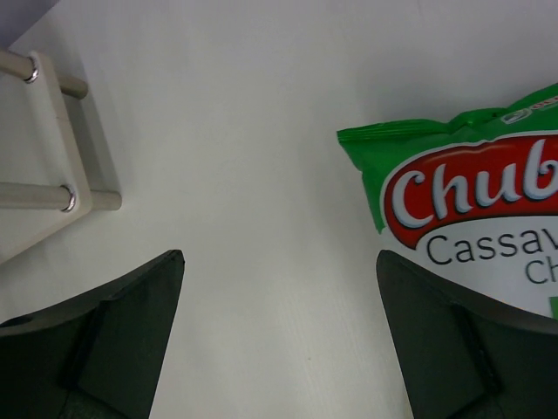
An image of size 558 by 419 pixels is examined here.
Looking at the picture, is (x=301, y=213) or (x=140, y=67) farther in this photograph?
(x=140, y=67)

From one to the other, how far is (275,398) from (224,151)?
0.258 metres

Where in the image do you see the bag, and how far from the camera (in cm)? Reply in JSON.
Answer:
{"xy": [471, 209], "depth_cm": 20.5}

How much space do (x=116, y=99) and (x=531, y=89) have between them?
0.434m

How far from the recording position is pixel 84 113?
1.453 ft

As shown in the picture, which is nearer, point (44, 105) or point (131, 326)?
point (131, 326)

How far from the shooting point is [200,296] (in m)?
0.374

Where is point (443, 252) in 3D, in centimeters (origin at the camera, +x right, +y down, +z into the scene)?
(10.1, 2.5, 21.3)

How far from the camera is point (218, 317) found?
1.199 ft

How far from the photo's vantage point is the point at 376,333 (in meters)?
0.305

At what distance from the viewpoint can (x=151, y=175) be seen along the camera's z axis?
0.400 m

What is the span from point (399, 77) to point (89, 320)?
0.302 m

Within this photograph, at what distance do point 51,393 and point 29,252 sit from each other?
524 mm

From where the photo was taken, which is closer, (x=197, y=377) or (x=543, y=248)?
(x=543, y=248)

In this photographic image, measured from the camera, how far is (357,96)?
312 millimetres

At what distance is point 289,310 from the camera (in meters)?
0.336

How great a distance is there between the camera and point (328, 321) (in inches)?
12.63

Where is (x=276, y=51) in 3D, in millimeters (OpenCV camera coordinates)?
(-6, -163, 342)
